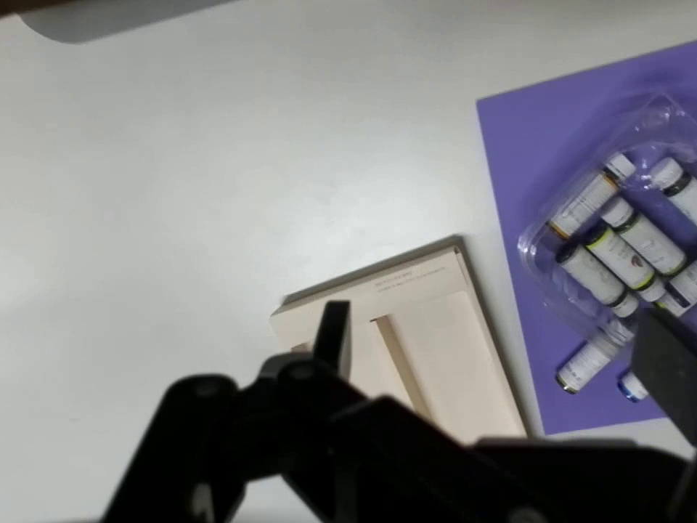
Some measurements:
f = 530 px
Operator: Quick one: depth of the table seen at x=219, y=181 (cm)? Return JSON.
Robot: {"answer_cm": 48.9}
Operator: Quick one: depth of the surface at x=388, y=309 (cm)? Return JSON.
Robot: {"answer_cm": 47.1}
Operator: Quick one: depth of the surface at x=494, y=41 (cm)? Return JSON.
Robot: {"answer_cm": 40.8}
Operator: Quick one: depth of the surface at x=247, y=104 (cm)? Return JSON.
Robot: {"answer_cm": 46.2}
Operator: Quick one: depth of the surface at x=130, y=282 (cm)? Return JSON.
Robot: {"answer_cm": 54.1}
